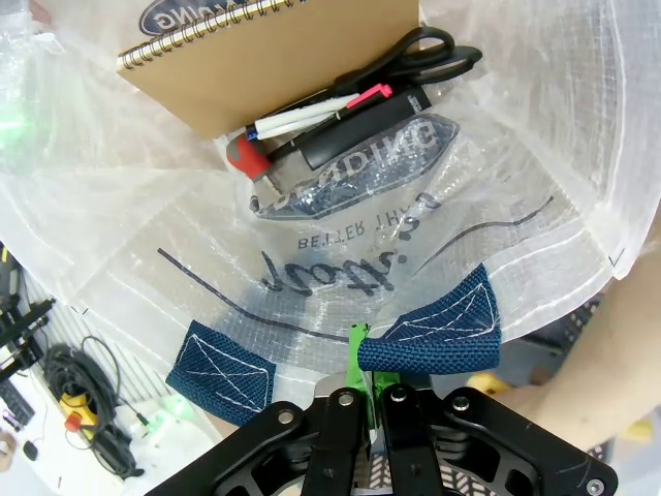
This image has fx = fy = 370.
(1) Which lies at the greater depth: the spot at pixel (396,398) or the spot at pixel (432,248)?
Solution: The spot at pixel (432,248) sits farther back.
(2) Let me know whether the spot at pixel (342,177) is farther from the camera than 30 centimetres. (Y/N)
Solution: N.
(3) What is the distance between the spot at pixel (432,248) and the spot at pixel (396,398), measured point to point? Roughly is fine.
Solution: I get 8 centimetres.
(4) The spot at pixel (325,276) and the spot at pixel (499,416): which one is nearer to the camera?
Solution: Looks like the spot at pixel (499,416).
